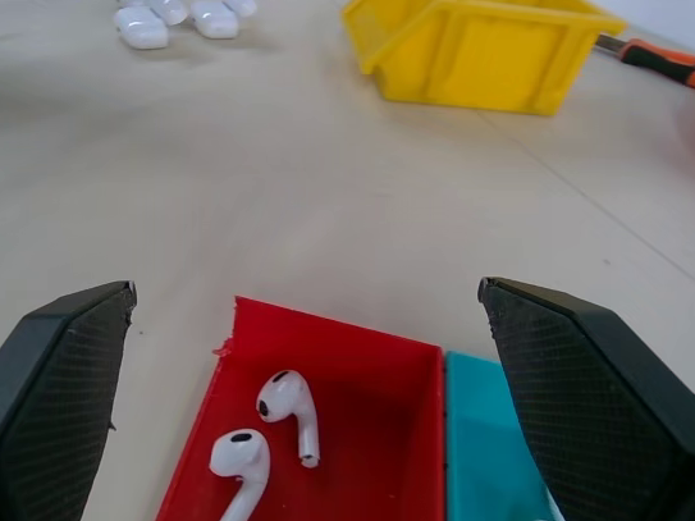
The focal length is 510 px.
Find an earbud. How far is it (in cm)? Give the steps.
Position in the image: (286, 396)
Opposite edges: (268, 381), (318, 437)
Apparent size = sqrt((318 - 268)**2 + (437 - 381)**2) = 75 px
True size ~ 2.6 cm
Distance = focal length * true size / apparent size = 510 * 2.6 / 75 = 17.7 cm
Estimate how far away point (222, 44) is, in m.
0.442
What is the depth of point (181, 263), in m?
0.239
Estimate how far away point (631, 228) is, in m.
0.314
